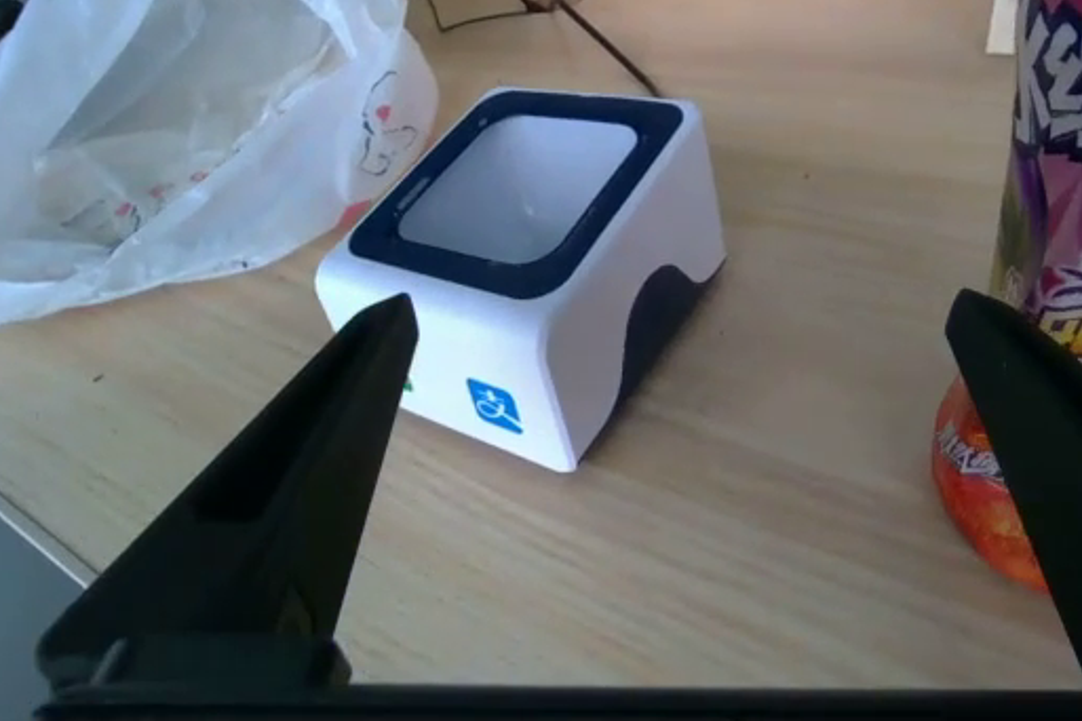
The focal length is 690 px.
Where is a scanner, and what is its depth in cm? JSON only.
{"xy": [524, 268], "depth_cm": 18.9}
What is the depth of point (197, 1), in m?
0.434
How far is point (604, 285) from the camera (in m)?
0.191
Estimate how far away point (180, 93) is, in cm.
44.2
